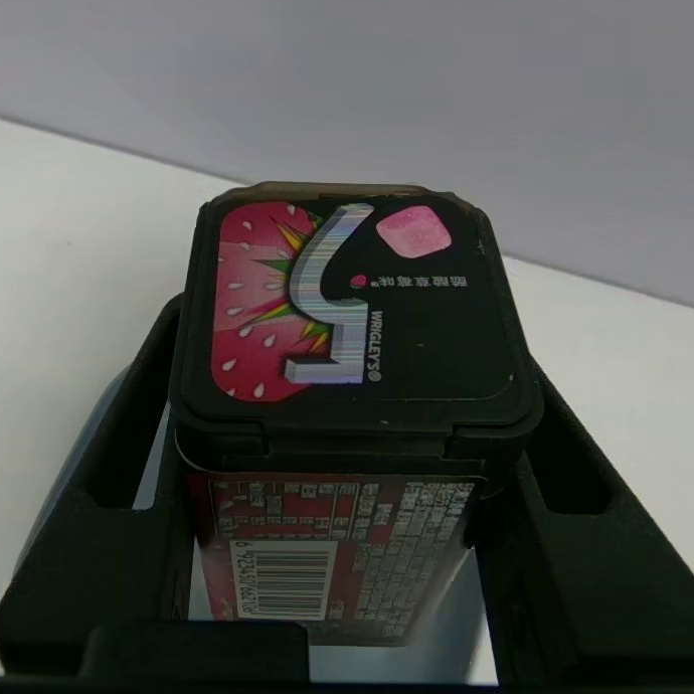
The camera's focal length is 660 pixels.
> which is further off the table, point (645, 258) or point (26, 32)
Point (26, 32) is higher.
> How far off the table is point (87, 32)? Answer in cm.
Its height is 6.3 cm.
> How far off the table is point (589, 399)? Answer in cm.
It's 0.0 cm up.
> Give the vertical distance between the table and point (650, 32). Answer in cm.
Its height is 11.2 cm.
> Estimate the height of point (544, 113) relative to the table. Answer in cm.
Its height is 7.7 cm.
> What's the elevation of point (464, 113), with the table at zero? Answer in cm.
It's 6.8 cm up.
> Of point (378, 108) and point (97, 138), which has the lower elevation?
It's point (97, 138).
